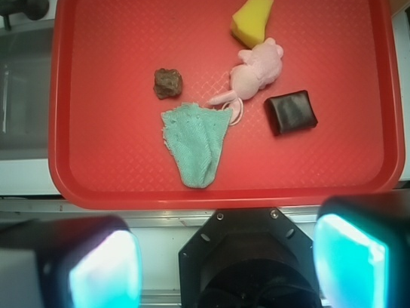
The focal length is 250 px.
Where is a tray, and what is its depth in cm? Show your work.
Position in the image: (106, 51)
Edges: (51, 84), (399, 84)
Size in the image = 399 - 51 = 348 px
Physical size ≈ 40.2 cm
Distance from the camera = focal length * physical size / size in the image = 250 * 40.2 / 348 = 28.9 cm
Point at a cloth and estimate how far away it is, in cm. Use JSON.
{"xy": [194, 142], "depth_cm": 26.5}
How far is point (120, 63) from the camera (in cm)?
28.6
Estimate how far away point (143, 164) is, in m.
0.28
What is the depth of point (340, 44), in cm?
29.6
